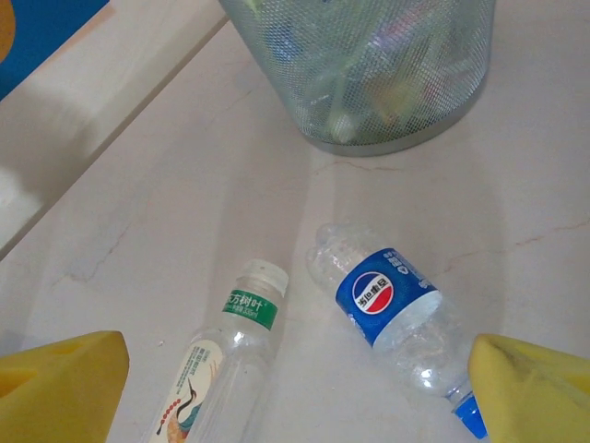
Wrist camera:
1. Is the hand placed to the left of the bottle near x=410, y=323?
yes
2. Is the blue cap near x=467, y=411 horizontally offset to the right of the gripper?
yes
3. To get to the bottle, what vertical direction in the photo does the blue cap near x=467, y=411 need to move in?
up
